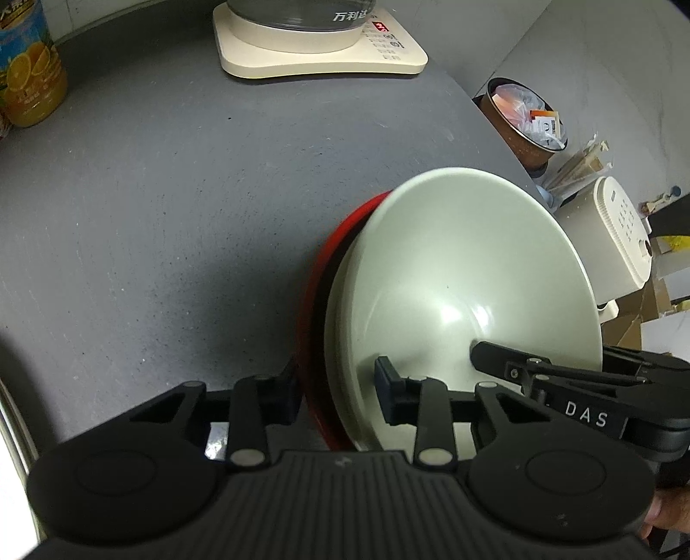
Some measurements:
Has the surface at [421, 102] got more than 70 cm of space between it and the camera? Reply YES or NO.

NO

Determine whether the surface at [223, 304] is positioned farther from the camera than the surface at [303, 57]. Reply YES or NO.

NO

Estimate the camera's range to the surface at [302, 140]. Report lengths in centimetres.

23.8 cm

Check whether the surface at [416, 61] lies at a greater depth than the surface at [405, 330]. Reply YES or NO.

YES

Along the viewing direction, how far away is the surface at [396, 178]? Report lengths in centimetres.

25.0 cm

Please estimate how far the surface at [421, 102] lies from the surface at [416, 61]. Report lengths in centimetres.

4.8 cm

